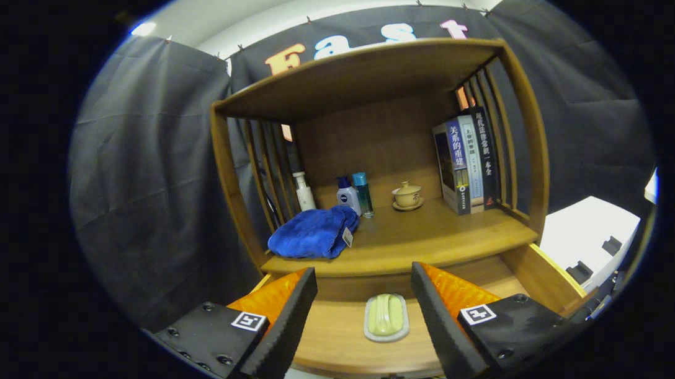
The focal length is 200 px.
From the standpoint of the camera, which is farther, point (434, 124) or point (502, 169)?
point (434, 124)

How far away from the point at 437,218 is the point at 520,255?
9.27 inches

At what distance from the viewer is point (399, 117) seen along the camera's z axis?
0.580 m

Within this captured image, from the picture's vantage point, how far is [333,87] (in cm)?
39.8

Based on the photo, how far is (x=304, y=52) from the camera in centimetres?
105.7

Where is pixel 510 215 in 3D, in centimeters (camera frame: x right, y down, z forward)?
(37.2, 6.8, 31.9)

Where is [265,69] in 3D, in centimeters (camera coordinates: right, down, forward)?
(-55.7, -98.4, 115.3)

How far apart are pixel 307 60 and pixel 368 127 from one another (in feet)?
2.997

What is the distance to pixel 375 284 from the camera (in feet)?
1.329

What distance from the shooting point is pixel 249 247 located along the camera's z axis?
38.4cm

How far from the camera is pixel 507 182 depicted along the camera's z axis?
1.079 feet

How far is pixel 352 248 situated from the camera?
410 mm

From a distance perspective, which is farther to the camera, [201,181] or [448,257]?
[201,181]

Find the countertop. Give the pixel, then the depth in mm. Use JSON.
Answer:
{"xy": [430, 235], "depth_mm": 378}

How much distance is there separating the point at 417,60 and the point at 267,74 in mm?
1260

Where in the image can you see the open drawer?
(337, 342)

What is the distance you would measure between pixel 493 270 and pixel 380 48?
541 millimetres

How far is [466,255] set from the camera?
0.266 metres

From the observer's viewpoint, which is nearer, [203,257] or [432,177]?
[432,177]
